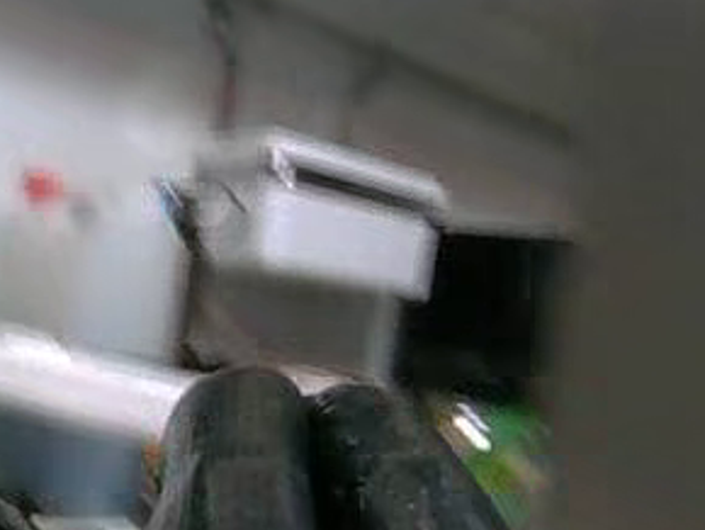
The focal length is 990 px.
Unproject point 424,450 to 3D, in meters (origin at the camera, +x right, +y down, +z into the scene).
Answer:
(0.006, 0.015, 0.078)

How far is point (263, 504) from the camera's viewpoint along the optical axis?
0.221 ft

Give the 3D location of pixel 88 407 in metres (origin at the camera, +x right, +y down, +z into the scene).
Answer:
(-0.137, 0.074, 0.493)

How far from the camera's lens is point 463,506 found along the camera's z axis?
2.78 inches

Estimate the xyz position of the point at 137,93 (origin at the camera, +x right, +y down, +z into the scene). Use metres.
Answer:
(-0.199, -0.157, 0.892)

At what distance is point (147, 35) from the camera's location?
2.937 feet

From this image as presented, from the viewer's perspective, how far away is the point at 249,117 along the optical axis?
98.0 cm

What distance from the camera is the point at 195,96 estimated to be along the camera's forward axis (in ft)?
3.07

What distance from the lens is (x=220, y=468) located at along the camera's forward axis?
0.235 ft

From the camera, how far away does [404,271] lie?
96.7cm

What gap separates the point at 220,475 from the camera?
0.07 metres

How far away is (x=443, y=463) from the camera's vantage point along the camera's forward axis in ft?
0.25

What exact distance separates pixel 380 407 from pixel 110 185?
82.4cm
